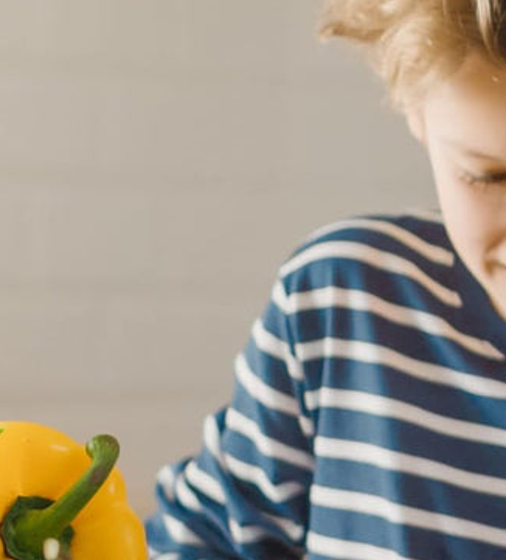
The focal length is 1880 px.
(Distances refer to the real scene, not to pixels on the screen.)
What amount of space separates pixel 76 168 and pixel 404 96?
1044 millimetres

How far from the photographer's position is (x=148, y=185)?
8.05 ft

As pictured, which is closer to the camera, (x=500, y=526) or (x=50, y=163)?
(x=500, y=526)

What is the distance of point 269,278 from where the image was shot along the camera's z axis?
102 inches

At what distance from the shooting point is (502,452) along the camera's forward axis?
62.0 inches

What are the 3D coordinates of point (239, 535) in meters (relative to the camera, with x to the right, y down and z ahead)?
(-0.01, 0.23, 1.66)

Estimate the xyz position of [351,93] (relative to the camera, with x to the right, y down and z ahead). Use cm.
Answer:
(14, -26, 266)

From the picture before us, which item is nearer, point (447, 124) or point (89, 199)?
point (447, 124)

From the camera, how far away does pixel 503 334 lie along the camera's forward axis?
63.1 inches

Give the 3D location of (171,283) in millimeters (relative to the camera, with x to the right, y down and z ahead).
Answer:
(-107, 4, 2485)

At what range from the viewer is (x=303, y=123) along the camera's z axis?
8.62ft

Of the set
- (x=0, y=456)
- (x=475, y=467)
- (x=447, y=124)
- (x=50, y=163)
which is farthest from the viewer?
(x=50, y=163)

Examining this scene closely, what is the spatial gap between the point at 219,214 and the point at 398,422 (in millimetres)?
965

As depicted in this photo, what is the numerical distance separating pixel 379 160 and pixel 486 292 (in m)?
1.06

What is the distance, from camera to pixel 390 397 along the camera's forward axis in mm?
1620

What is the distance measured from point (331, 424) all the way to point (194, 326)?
0.88 meters

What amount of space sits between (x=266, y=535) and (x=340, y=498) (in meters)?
0.09

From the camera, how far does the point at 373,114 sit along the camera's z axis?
2.67 meters

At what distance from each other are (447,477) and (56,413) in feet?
2.91

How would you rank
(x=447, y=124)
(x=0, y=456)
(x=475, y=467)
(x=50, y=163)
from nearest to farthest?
(x=0, y=456), (x=447, y=124), (x=475, y=467), (x=50, y=163)

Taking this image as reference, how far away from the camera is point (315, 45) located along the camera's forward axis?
2636 mm

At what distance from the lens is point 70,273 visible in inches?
93.9

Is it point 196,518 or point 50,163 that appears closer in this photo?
point 196,518
